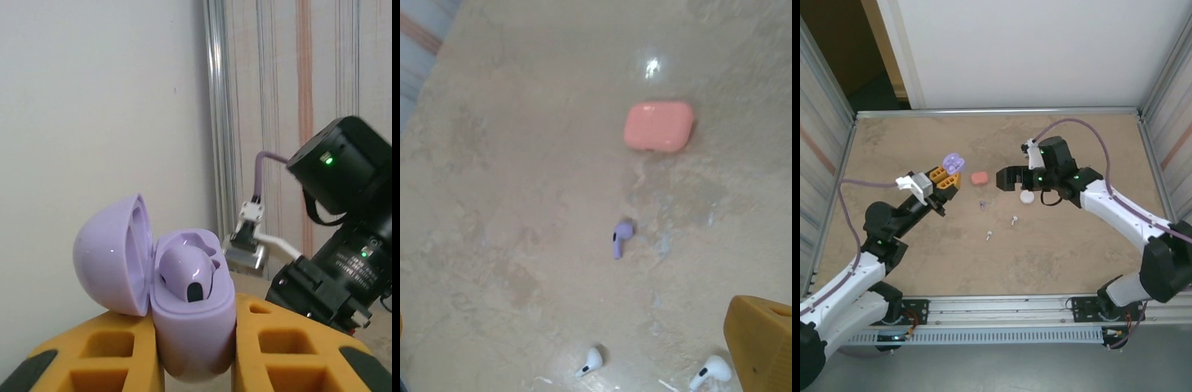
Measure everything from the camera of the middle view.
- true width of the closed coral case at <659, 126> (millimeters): 59
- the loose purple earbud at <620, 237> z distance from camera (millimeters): 284
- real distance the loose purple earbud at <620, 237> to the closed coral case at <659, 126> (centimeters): 10.3
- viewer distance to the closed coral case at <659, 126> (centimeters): 27.8
